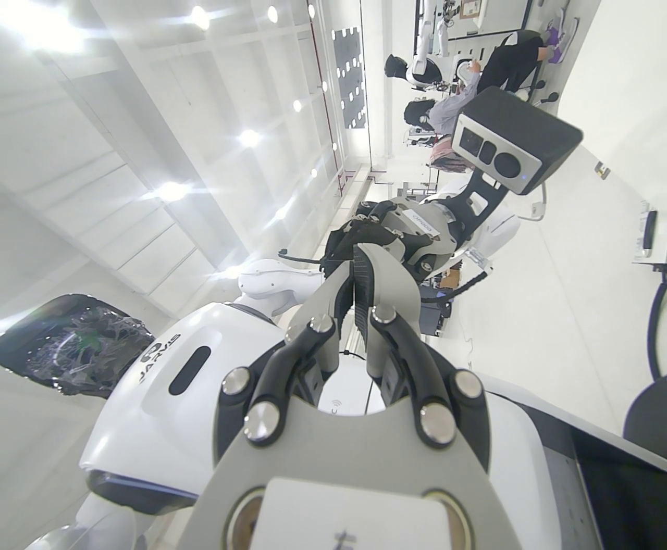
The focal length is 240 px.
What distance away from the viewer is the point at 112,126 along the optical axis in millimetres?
2713

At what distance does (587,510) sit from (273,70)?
5.982 metres

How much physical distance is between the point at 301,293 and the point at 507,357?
7.371 feet

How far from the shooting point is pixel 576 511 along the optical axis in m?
0.395

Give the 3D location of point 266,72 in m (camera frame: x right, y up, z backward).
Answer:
(-1.619, 3.419, -4.297)

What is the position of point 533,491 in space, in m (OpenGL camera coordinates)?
(0.174, -0.227, -0.223)

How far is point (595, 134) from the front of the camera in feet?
1.032

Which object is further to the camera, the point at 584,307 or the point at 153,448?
the point at 584,307

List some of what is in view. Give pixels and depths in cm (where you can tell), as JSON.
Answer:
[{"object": "thin black zip tie", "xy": [306, 260]}, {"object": "desk", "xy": [477, 50], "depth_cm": 267.5}]

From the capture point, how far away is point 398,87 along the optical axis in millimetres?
5359

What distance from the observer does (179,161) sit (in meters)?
3.366

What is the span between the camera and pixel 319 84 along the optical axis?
563.7cm

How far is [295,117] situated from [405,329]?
6021 mm

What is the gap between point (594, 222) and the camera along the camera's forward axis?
4.065 feet

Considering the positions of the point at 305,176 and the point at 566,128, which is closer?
the point at 566,128

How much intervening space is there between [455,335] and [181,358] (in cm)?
433.0

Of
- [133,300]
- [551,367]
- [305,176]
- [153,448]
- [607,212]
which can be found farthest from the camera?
[305,176]

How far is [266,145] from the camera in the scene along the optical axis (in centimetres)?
456.7
